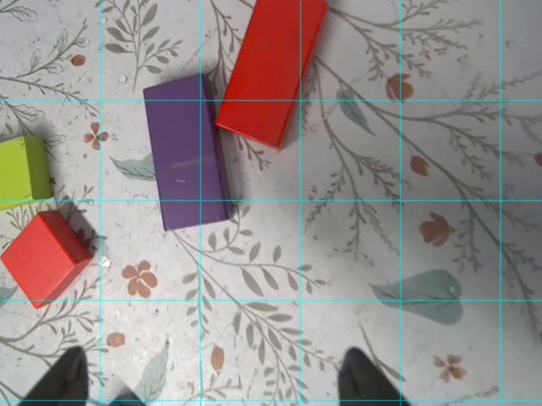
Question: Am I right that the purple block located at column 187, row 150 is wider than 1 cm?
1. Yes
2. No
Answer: 1. Yes

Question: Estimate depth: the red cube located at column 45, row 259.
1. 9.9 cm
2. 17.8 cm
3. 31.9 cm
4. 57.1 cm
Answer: 2. 17.8 cm

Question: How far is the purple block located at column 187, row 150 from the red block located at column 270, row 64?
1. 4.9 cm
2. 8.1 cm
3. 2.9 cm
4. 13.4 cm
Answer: 1. 4.9 cm

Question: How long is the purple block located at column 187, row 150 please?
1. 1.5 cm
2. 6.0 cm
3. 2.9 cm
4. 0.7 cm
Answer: 2. 6.0 cm

